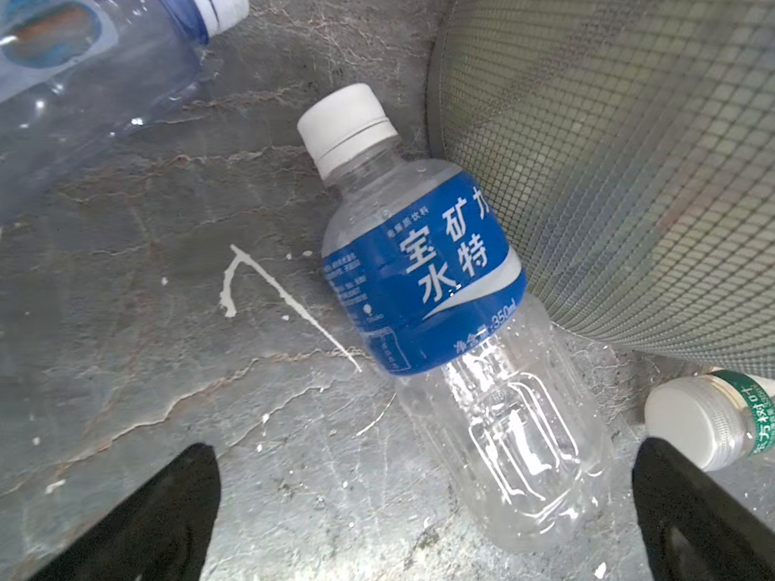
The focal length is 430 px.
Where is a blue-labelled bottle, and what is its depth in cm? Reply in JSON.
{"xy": [423, 268], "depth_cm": 13.2}
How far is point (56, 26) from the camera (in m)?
0.112
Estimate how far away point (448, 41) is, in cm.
20.2
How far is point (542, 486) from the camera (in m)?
0.145
